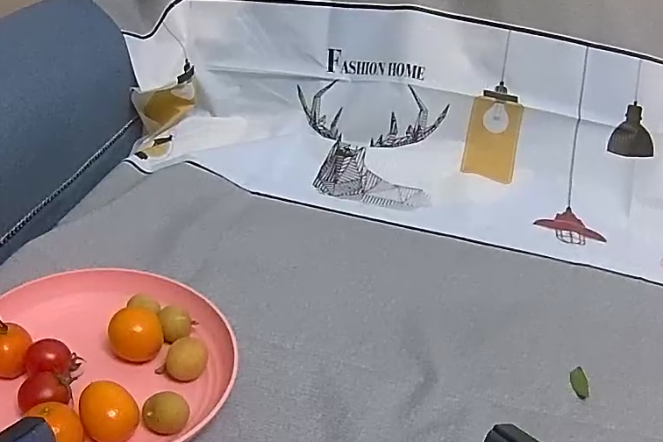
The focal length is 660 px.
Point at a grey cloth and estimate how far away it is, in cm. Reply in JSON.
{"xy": [386, 347], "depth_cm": 49.0}
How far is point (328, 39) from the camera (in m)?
0.74
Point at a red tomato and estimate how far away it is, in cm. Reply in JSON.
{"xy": [49, 355], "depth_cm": 41.4}
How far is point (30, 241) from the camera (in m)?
0.56
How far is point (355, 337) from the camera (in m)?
0.50
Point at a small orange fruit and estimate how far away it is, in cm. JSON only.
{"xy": [108, 410], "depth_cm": 38.1}
